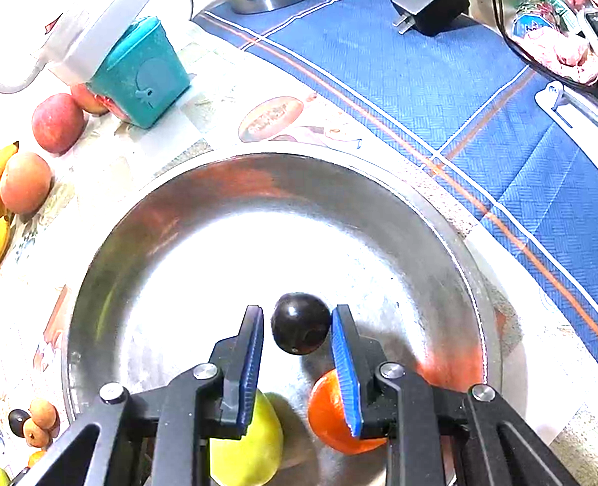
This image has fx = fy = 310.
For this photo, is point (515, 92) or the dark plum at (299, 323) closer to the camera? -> The dark plum at (299, 323) is closer to the camera.
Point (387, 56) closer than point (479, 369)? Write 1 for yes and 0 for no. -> 0
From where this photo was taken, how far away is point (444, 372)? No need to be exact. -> It's 12 cm away.
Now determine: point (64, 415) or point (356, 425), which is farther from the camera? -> Point (64, 415) sits farther back.
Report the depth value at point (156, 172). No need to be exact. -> 22 cm.
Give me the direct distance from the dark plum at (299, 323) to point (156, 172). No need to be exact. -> Looks like 18 cm.
